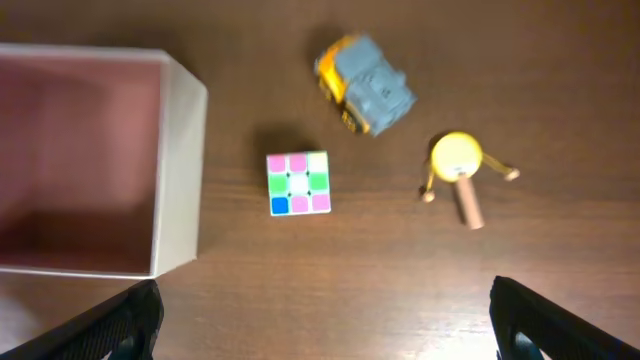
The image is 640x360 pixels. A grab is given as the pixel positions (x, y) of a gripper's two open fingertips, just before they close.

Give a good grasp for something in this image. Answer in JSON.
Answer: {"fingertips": [[263, 187], [338, 181]]}

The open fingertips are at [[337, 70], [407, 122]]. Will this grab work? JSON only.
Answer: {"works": false, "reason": "finger_hits_object"}

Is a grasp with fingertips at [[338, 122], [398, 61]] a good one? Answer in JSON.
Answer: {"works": true}

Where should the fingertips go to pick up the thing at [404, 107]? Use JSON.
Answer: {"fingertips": [[335, 117], [396, 62]]}

